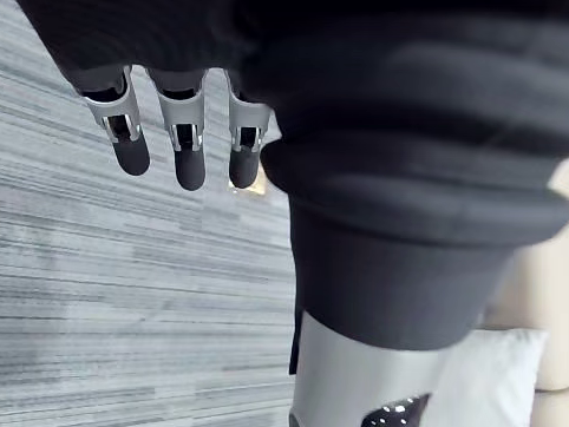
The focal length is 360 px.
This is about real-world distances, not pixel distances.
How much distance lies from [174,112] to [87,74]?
50 millimetres

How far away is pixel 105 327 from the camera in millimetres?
589

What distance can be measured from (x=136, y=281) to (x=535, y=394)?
108.1 centimetres

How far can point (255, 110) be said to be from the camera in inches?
5.52

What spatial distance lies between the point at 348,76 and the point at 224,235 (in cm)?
74.3

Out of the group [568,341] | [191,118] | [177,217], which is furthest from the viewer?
[568,341]

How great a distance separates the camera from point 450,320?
56 mm

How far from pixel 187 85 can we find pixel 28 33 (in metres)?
0.643

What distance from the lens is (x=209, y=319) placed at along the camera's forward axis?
0.722 m

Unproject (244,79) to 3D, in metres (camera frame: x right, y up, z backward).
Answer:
(-0.007, 0.024, -0.064)

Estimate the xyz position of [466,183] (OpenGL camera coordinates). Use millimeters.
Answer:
(25, 4, -52)

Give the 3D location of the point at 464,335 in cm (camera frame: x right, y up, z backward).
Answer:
(3.0, -2.1, -6.2)

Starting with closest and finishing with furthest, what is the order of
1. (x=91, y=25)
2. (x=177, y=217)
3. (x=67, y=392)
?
(x=91, y=25) < (x=67, y=392) < (x=177, y=217)

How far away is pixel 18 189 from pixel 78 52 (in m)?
0.588

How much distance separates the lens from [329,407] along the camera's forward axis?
62 mm

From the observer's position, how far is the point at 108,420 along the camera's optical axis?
57.1 cm

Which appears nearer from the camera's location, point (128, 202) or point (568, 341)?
point (128, 202)

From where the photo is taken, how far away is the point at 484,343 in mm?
1057

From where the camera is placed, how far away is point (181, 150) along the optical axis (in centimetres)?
17.4

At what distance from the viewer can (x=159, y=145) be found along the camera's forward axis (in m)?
0.708

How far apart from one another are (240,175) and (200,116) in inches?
1.37

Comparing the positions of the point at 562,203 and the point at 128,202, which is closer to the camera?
the point at 562,203

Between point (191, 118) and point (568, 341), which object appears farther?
point (568, 341)
